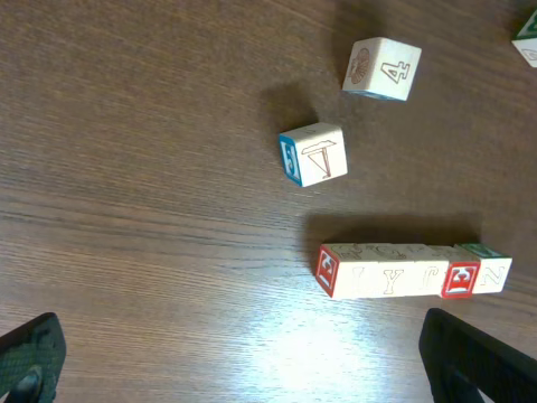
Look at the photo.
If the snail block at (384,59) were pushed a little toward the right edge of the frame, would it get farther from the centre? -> Yes
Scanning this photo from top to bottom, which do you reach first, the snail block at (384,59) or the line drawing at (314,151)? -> The snail block
